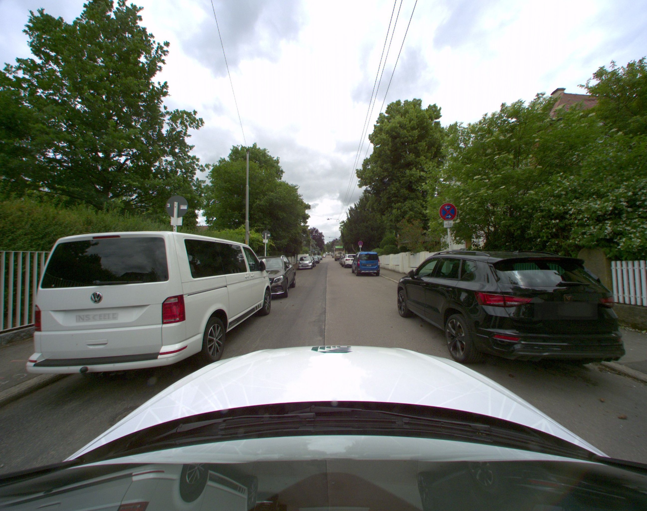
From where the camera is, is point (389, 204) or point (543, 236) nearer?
point (543, 236)

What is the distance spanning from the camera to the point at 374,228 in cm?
4208

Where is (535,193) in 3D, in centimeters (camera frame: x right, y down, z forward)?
(573, -165, 669)

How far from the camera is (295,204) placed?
2248 cm

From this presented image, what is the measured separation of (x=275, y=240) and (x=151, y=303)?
21.0 meters

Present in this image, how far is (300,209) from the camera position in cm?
2626

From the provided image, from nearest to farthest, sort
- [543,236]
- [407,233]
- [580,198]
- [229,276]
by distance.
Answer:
[229,276] < [580,198] < [543,236] < [407,233]

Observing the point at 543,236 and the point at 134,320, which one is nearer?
the point at 134,320

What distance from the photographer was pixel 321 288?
11163mm

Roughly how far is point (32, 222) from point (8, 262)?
0.84 metres

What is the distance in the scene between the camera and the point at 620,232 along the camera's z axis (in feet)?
15.7

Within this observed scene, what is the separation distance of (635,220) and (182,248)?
802 centimetres

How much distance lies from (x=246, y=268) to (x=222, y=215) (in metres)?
19.2

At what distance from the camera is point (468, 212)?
8917mm

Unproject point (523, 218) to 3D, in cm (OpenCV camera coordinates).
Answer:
(540, -98, 669)

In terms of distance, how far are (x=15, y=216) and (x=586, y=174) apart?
13184mm

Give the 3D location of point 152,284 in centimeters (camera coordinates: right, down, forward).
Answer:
(-209, 35, 288)

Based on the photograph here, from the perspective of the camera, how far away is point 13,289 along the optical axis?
4491 mm

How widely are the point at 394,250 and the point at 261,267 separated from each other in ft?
82.8

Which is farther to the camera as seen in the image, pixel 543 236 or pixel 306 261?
pixel 306 261

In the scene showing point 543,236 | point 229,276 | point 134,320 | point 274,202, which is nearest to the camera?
point 134,320

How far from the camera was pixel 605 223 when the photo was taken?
193 inches

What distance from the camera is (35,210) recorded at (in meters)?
5.11
